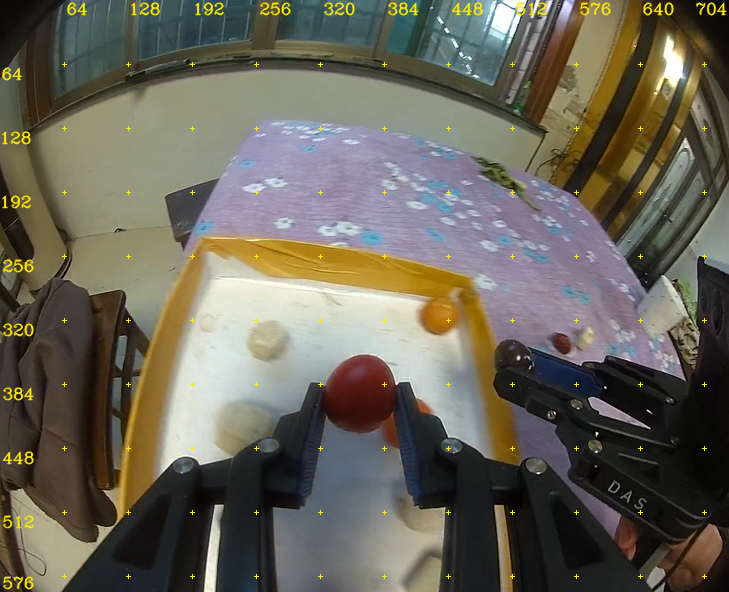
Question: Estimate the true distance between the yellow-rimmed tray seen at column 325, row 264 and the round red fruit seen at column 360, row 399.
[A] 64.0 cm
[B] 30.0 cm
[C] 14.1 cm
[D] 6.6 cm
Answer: [C] 14.1 cm

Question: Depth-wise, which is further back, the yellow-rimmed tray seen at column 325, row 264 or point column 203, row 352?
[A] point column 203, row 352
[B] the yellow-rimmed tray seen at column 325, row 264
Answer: [B] the yellow-rimmed tray seen at column 325, row 264

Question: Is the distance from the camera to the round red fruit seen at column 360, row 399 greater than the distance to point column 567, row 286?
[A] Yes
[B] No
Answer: [B] No

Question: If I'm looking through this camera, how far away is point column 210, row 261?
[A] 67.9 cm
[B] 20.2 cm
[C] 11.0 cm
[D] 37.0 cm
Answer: [B] 20.2 cm

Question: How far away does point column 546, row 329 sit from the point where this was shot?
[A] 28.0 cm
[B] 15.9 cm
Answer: [A] 28.0 cm

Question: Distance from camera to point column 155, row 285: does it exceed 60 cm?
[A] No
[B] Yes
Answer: [B] Yes

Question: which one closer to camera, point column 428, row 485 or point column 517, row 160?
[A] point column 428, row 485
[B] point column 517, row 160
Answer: [A] point column 428, row 485

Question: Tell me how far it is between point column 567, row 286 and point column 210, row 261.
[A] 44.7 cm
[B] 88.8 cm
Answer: [A] 44.7 cm

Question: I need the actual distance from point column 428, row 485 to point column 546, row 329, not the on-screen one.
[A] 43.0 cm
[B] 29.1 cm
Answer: [B] 29.1 cm

